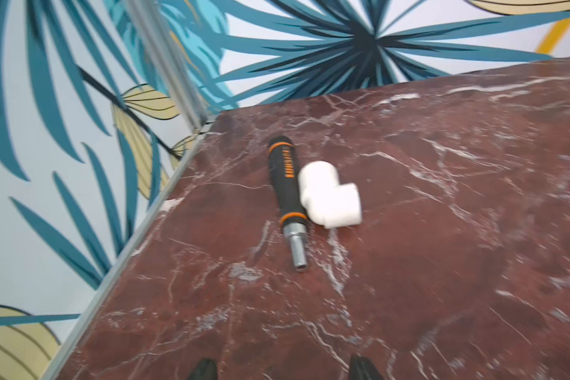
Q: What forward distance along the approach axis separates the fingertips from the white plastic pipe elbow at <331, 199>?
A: The white plastic pipe elbow at <331, 199>: 14.8cm.
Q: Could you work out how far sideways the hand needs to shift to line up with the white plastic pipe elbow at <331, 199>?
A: 4.3cm right, approximately.
